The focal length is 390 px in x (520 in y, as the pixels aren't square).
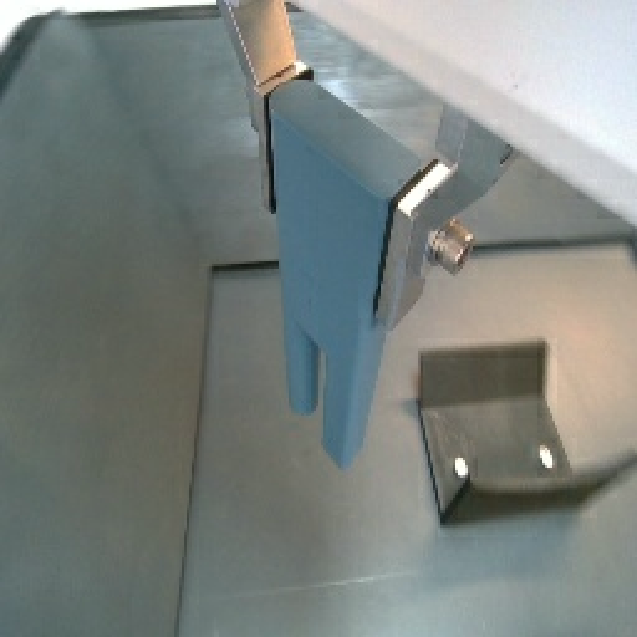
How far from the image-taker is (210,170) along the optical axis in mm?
425

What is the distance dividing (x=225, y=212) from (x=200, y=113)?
3.28 inches

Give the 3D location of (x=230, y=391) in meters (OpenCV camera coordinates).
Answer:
(-0.078, 0.051, 0.375)

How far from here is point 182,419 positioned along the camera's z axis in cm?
34.4

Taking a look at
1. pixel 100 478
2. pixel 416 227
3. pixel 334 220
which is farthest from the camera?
pixel 100 478

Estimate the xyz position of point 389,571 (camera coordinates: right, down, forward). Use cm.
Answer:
(6.1, 14.7, 30.3)

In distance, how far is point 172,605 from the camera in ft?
0.931

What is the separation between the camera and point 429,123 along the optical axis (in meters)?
0.430

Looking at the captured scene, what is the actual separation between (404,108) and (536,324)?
0.739ft

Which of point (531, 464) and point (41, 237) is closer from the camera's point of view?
point (41, 237)

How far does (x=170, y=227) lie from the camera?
0.407 meters

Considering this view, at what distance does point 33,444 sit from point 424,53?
0.283 m

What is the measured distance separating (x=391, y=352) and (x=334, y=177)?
0.294 metres

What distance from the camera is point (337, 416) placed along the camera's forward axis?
19.0 centimetres

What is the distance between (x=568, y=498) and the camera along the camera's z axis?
0.301 m

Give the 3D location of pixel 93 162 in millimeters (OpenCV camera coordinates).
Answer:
(-200, -109, 355)

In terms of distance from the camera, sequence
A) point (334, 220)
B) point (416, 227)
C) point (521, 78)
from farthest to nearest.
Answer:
point (334, 220), point (416, 227), point (521, 78)

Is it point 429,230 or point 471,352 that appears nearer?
point 429,230

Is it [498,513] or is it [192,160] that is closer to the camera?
[498,513]

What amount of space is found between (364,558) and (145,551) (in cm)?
16.6

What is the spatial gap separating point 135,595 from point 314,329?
21.0 cm

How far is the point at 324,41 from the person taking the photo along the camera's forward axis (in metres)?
0.421

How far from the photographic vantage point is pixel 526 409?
0.357 m
